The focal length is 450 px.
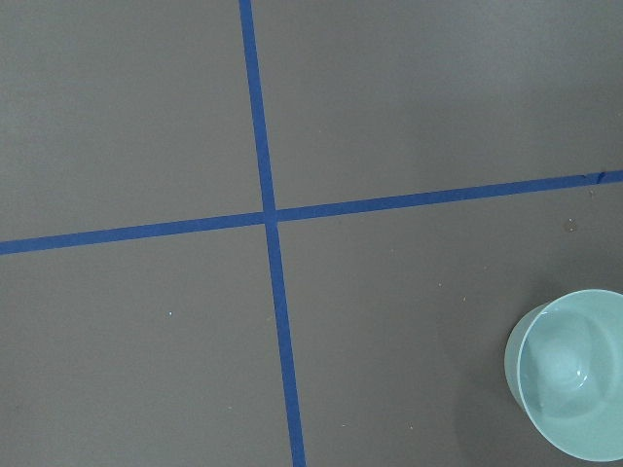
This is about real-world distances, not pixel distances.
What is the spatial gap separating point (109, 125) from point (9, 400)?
228 millimetres

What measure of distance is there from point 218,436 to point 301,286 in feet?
0.43

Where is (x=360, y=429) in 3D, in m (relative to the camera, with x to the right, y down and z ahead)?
(0.039, 0.153, 0.355)

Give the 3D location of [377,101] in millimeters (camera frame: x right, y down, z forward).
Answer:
(56, -113, 383)

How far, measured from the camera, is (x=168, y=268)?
36.1cm

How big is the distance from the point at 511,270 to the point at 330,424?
0.19m

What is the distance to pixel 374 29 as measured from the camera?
1.278 ft

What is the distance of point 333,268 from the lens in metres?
0.37

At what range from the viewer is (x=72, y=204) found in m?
0.36

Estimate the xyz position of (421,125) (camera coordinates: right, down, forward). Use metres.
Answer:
(0.093, -0.093, 0.383)

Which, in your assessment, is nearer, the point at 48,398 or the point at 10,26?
the point at 48,398

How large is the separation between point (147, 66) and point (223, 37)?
6.8cm

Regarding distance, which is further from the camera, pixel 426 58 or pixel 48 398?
pixel 426 58

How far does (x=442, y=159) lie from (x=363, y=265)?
0.369 feet

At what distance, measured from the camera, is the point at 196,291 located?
1.180ft

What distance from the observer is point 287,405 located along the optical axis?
0.35 metres

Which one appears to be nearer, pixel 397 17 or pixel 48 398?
pixel 48 398

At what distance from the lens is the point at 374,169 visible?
1.237 ft

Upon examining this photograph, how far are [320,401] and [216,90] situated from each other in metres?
0.27

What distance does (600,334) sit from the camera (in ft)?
1.18

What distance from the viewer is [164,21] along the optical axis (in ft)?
1.25
